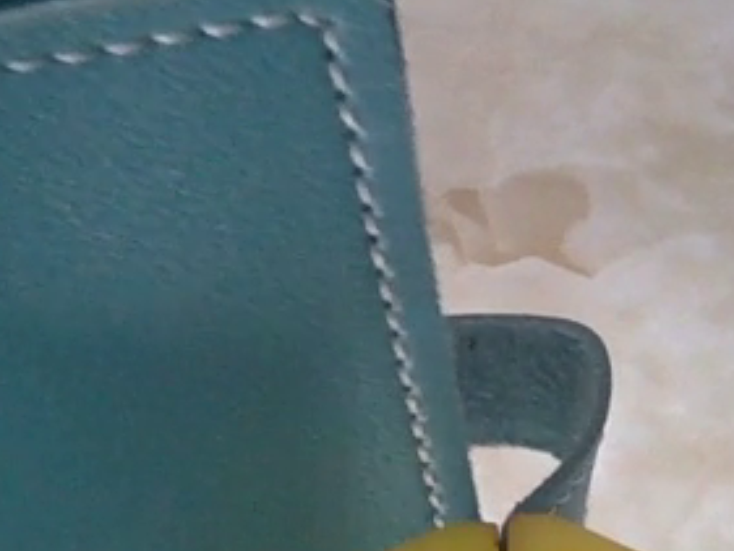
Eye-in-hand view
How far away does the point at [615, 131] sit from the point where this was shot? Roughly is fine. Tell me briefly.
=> I'd say 261 mm.
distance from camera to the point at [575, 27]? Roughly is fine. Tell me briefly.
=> It's roughly 268 mm from the lens.
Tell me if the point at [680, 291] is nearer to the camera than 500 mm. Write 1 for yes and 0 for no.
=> 1
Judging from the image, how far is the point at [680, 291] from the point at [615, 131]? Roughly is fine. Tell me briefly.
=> Just about 45 mm.
